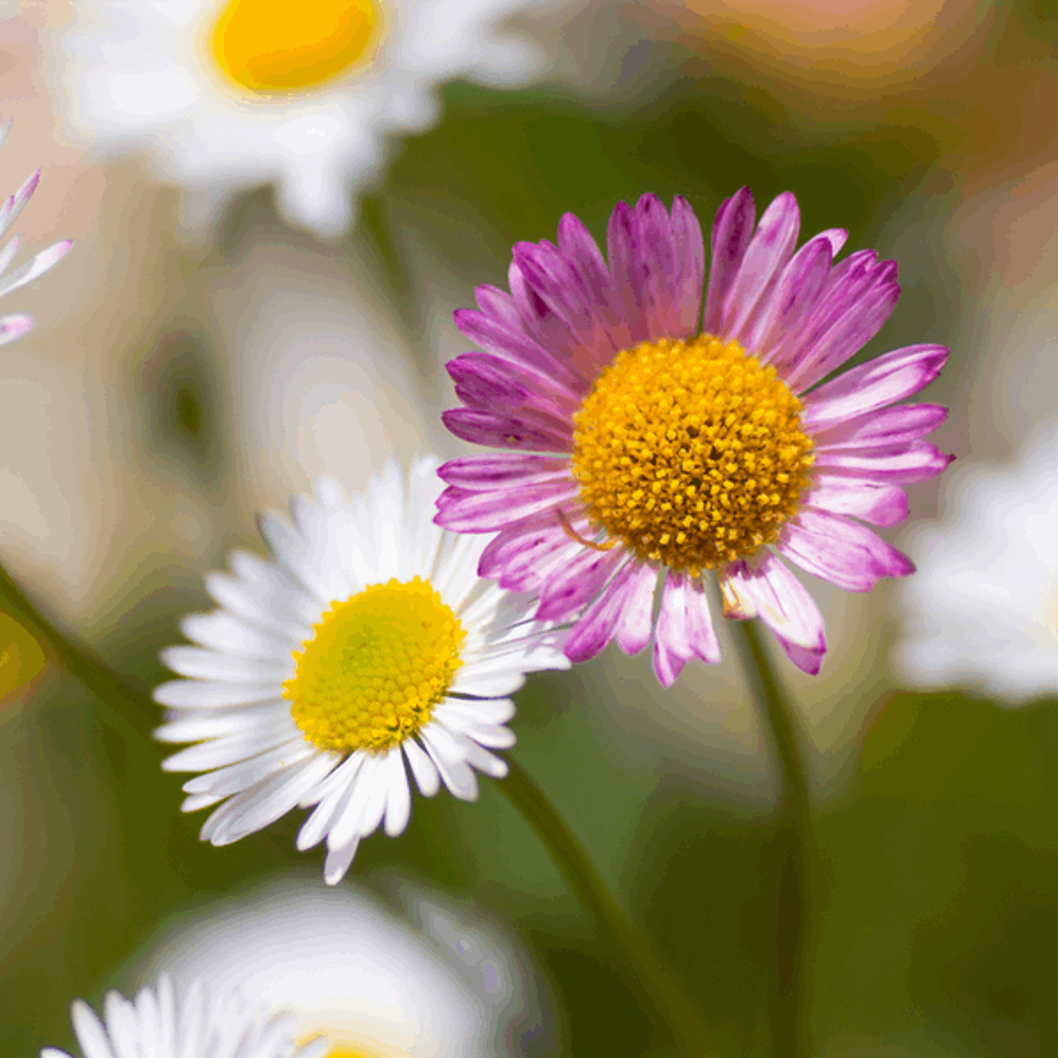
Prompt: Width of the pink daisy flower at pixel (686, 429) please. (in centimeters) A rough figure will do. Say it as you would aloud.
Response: two centimetres

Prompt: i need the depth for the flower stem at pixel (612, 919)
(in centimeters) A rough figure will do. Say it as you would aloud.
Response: six centimetres

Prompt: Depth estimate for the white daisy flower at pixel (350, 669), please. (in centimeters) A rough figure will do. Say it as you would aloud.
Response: six centimetres

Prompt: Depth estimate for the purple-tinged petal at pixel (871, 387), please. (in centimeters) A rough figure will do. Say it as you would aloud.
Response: six centimetres

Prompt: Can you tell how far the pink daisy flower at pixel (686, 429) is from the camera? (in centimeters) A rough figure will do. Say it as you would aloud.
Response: six centimetres

